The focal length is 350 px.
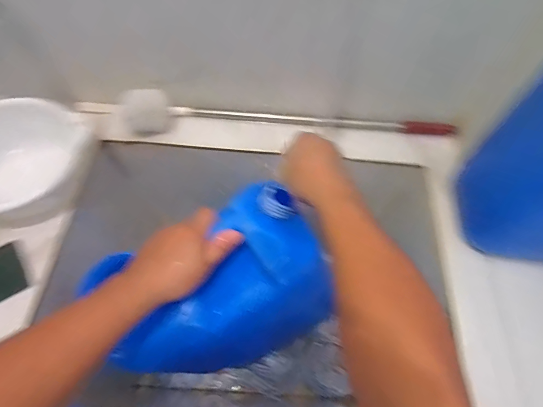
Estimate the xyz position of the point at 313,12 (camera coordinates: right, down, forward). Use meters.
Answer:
(0.072, -0.327, 0.590)

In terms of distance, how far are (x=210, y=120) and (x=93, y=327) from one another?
414 millimetres

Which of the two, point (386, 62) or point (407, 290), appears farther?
point (386, 62)

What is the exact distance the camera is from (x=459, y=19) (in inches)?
22.66

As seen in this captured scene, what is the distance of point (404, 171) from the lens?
61.9cm

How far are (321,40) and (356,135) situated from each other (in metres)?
0.182

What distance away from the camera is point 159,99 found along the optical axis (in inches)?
24.18

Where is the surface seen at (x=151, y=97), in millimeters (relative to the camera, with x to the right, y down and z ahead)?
(-212, -188, 611)

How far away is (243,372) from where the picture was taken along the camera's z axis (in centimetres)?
78.3

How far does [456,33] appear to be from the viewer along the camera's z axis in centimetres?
58.5

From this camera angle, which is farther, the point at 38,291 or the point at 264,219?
the point at 38,291

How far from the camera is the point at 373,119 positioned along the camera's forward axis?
0.653 metres

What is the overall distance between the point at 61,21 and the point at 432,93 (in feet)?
2.022

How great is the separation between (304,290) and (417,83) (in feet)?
1.423

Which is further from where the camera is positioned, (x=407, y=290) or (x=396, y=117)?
(x=396, y=117)

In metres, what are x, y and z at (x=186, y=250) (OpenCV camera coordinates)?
(-0.096, 0.053, 0.388)

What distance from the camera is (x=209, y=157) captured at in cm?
61.4

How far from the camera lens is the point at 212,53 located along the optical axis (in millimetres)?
573

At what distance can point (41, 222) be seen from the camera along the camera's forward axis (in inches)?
21.13

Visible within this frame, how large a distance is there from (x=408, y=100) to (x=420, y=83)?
34 mm

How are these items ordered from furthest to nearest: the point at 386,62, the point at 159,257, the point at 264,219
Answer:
the point at 386,62, the point at 264,219, the point at 159,257

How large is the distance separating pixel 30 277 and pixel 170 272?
0.263 metres

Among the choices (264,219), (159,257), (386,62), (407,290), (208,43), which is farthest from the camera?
(386,62)
